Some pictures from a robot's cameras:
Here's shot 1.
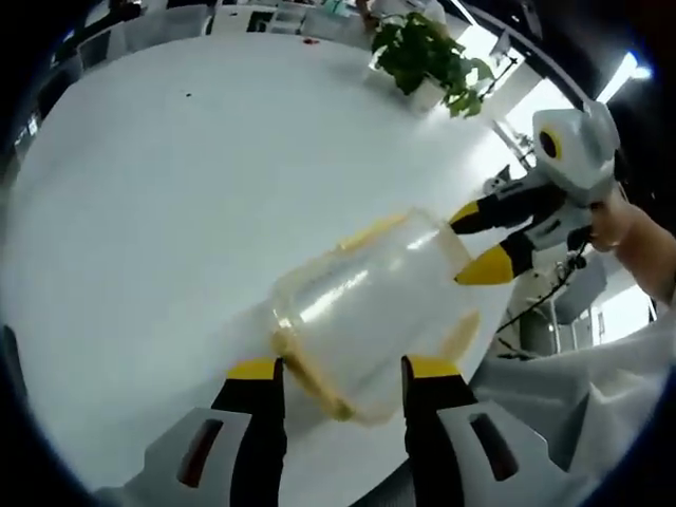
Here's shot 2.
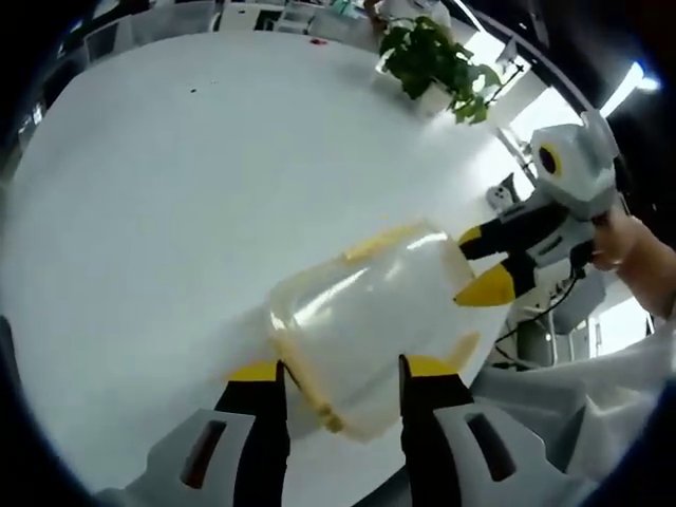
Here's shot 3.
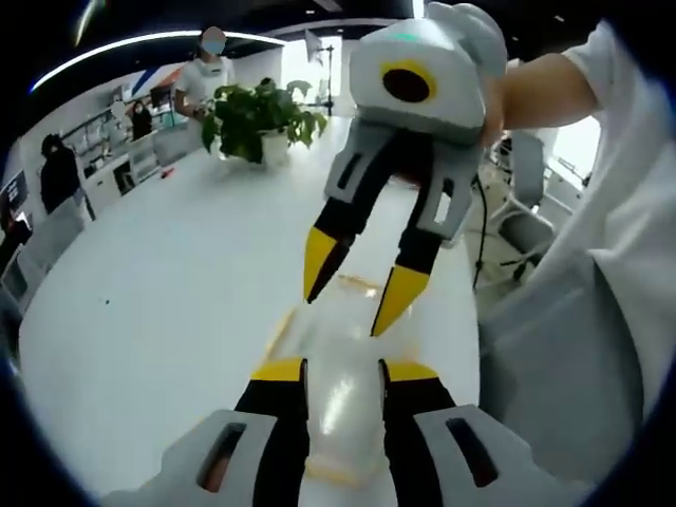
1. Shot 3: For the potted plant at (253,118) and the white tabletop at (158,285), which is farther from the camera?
potted plant
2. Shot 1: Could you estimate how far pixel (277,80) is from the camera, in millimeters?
339
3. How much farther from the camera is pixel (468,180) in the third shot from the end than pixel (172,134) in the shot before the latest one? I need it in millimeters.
268
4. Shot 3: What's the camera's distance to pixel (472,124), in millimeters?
84
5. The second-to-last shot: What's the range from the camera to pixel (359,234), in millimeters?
246
